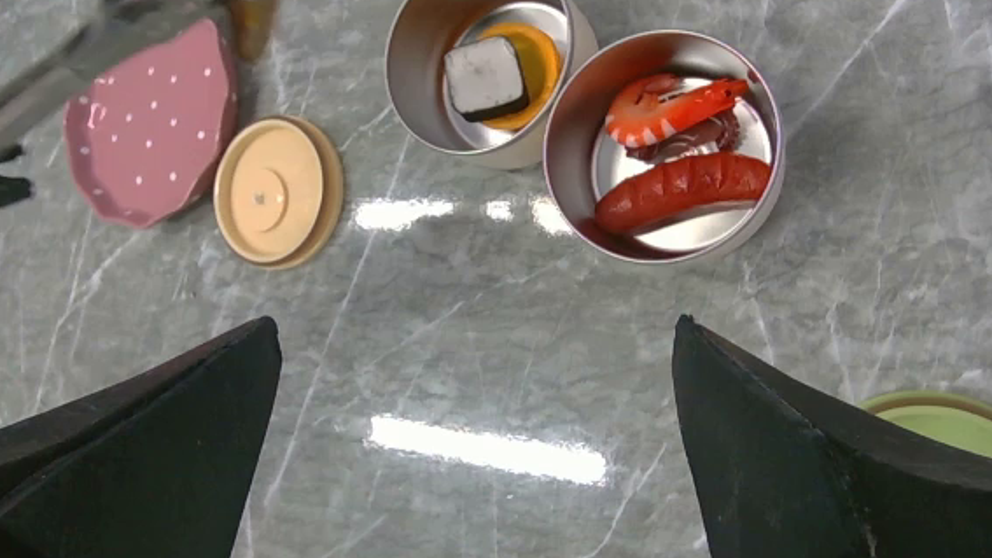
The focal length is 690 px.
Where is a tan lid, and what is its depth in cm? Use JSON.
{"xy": [279, 191], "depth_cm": 50.2}
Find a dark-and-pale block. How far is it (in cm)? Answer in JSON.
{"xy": [487, 77], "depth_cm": 39.0}
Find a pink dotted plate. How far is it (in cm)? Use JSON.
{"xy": [151, 125], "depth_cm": 56.9}
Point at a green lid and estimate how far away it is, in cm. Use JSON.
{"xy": [957, 422], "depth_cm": 31.7}
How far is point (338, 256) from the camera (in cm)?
49.1
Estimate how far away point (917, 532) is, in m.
0.062
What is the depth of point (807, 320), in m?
0.360
